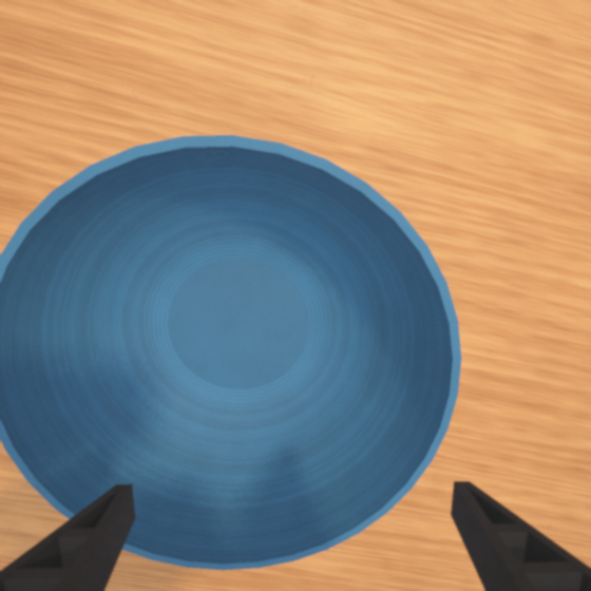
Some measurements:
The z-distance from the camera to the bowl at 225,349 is 20.0 centimeters.
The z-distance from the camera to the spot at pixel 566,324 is 20.9 centimeters.
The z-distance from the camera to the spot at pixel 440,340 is 15.1 centimeters.
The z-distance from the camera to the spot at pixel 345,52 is 17.0 centimeters.
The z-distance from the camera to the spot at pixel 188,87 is 17.1 centimeters.
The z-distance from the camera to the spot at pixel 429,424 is 16.0 centimeters.
